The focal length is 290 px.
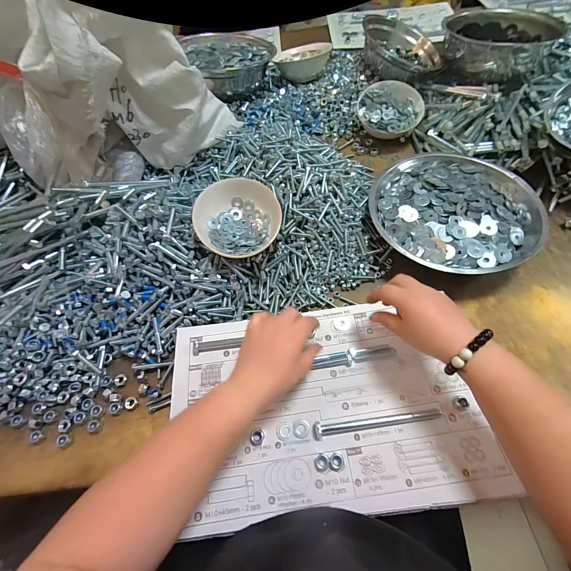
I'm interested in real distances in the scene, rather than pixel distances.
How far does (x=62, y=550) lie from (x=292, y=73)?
88.0 centimetres

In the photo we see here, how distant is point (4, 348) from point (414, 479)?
0.57 m

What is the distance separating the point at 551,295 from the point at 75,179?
31.91 inches

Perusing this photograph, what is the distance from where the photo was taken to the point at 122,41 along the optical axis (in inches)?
17.08

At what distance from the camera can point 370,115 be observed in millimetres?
594

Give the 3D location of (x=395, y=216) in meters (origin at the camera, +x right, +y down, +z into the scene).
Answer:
(0.185, -0.116, 0.479)

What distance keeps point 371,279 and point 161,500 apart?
38.4 cm

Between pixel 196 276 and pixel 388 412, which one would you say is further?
pixel 196 276

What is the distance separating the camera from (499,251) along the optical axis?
16.62 inches

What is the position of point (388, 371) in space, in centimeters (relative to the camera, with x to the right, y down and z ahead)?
(13.5, 11.3, 37.3)

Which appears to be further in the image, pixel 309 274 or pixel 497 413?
pixel 309 274

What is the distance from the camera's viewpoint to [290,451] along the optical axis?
0.34 m

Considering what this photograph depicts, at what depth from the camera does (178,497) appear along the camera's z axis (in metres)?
0.23

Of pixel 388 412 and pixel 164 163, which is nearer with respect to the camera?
pixel 388 412

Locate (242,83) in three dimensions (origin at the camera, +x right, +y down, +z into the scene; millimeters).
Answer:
(-97, -452, 639)

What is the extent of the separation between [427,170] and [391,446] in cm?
45.3

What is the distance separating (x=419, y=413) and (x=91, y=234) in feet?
1.78

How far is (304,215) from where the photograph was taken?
458 mm

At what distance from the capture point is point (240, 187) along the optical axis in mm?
477

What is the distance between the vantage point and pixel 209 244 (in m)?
0.43

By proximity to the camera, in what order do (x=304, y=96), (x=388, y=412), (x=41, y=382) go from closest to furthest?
(x=388, y=412) → (x=41, y=382) → (x=304, y=96)

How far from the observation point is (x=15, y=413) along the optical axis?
395 millimetres

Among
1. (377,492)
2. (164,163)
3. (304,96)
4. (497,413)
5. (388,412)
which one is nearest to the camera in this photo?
(497,413)
